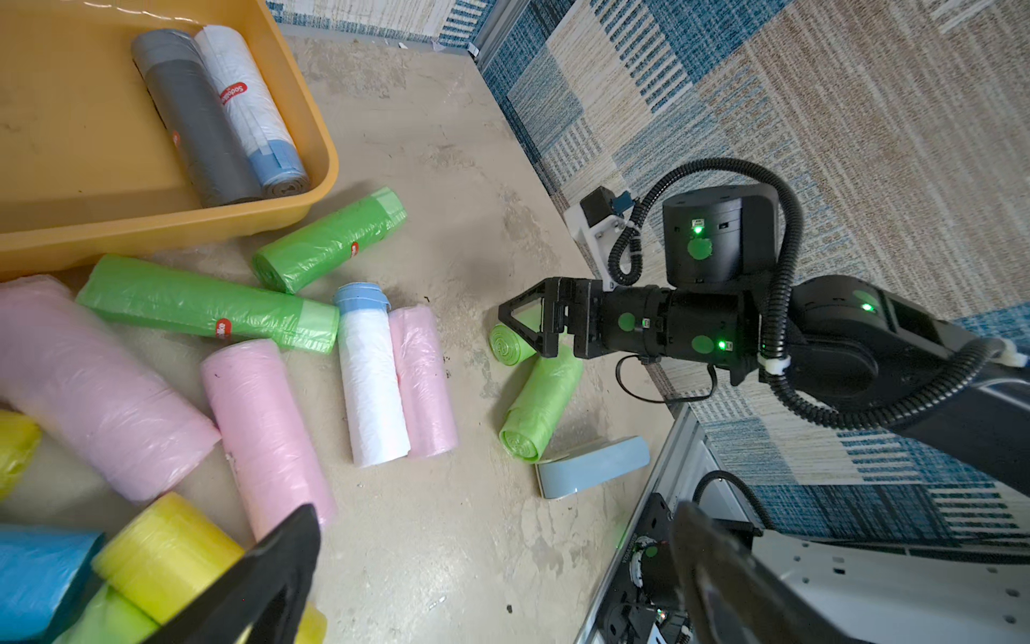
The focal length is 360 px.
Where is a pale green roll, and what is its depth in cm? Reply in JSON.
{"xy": [534, 412], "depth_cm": 38.2}
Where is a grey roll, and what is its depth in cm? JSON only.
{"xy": [166, 55], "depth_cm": 28.2}
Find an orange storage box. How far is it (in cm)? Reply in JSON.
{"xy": [98, 193], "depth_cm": 25.9}
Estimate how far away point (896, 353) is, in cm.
21.0
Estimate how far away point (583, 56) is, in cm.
56.1
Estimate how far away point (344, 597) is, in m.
0.27
